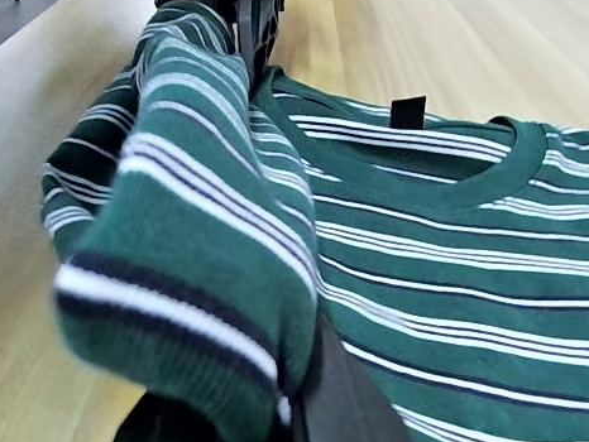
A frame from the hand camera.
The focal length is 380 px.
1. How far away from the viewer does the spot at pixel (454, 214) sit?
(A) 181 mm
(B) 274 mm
(A)
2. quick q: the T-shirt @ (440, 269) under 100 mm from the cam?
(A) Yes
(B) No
(B)
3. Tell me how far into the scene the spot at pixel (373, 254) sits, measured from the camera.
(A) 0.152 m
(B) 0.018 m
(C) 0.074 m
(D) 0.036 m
(A)
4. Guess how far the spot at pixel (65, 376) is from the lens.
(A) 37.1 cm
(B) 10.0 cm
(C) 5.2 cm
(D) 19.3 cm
(B)
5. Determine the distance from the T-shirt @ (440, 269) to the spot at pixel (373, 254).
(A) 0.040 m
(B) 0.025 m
(B)
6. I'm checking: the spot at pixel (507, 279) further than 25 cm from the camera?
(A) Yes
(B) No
(B)
